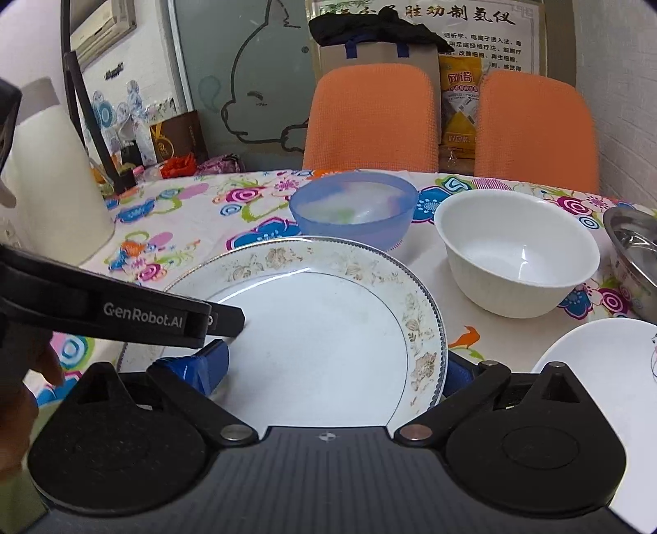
Operator: depth of pixel column 381, row 204
[a] 19.5 inches
[b] 10.7 inches
Robot: [b]
Operator: Not the pixel distance, the real one: how far is pixel column 122, row 251 from pixel column 253, row 335?
[a] 7.0 inches
[b] 10.2 inches
[c] 21.6 inches
[d] 14.8 inches
Robot: [b]
Operator: Checking: how far is pixel column 395, row 283 from my camera right now?
[a] 12.6 inches
[b] 26.2 inches
[c] 6.1 inches
[d] 2.9 inches
Robot: [c]
Operator: Distance of pixel column 348, row 262 from the lens?
[a] 3.6 inches
[b] 6.9 inches
Robot: [b]
